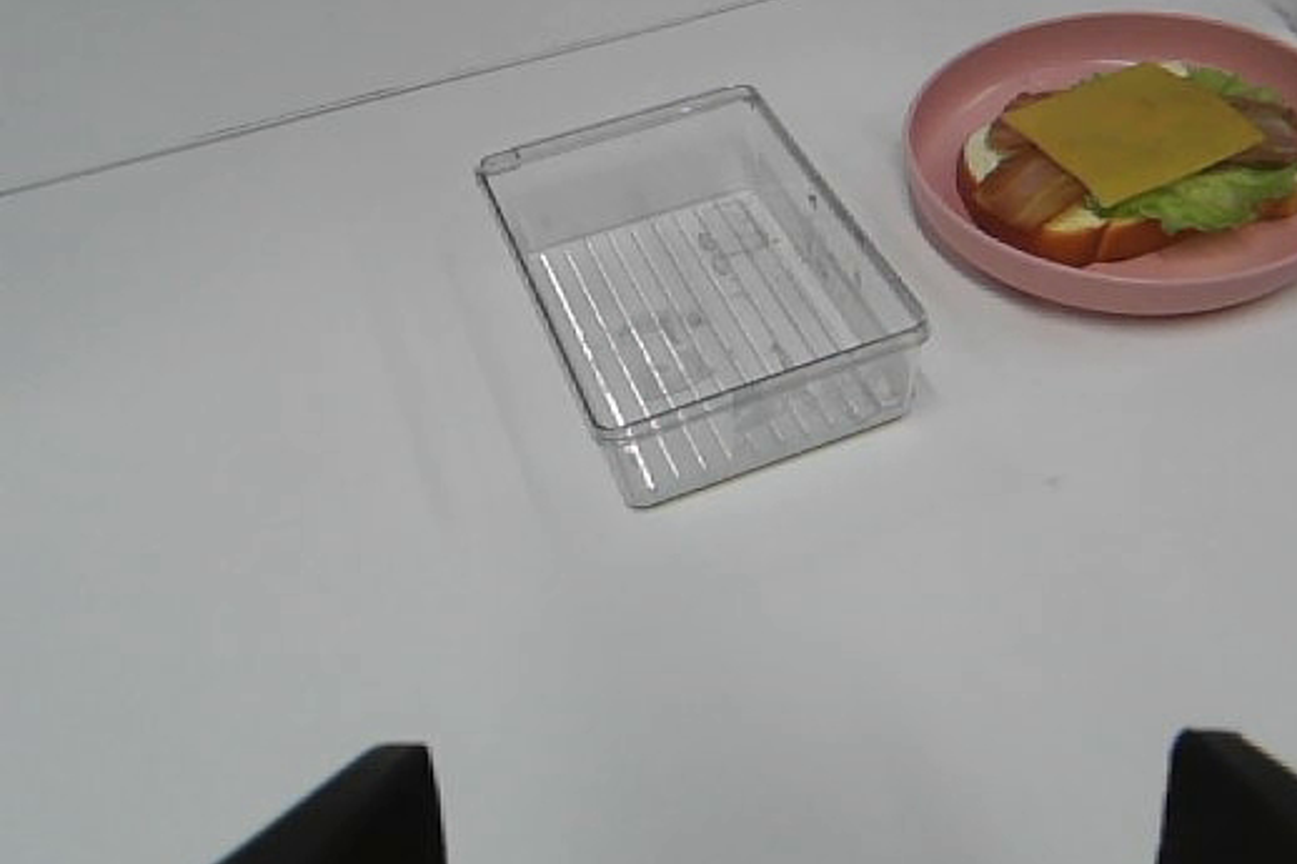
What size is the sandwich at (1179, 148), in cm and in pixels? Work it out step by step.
Real span ~ 15.3 cm
Edge pixels: (965, 205), (1296, 118)
Span in the image = sqrt((1296 - 965)**2 + (205 - 118)**2) = 342 px
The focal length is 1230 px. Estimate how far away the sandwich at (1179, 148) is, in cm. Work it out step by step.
Depth = focal length * real span / span in the image = 1230 * 15.3 / 342 = 55.0 cm
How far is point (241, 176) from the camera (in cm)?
63.0
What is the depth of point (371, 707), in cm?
41.9
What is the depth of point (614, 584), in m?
0.449
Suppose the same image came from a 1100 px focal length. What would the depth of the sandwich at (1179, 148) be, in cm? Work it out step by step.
Depth = focal length * real span / span in the image = 1100 * 15.3 / 342 = 49.2 cm
